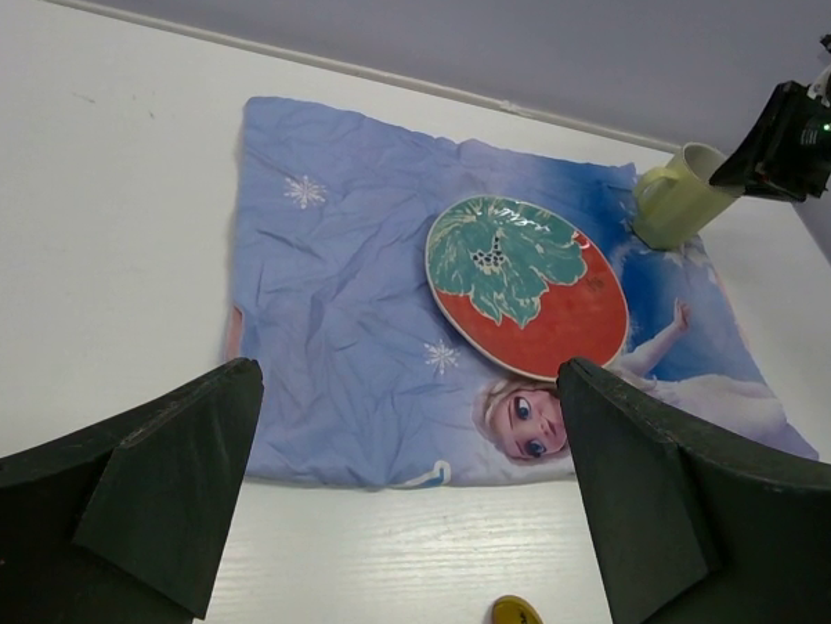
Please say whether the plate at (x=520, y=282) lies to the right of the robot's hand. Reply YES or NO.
YES
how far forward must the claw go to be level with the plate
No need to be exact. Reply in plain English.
Only counting the approach direction, the plate is forward of the fingertip plane by 27 cm.
